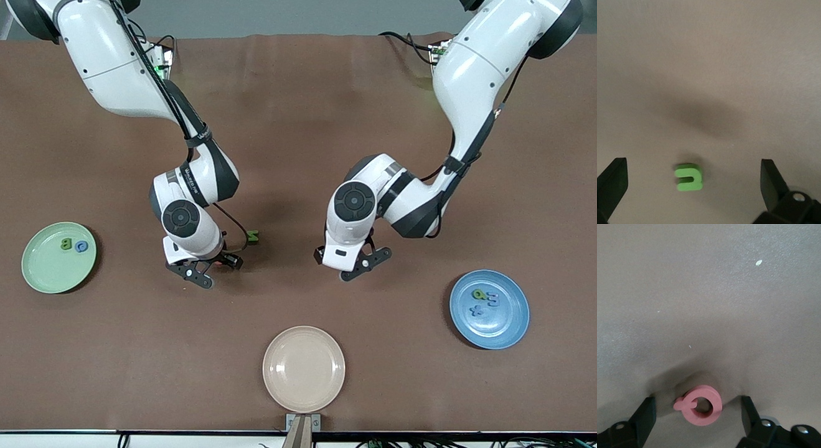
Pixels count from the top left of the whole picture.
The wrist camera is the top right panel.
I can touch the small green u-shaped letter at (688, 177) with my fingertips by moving 1cm to the left, 3cm down and 5cm forward.
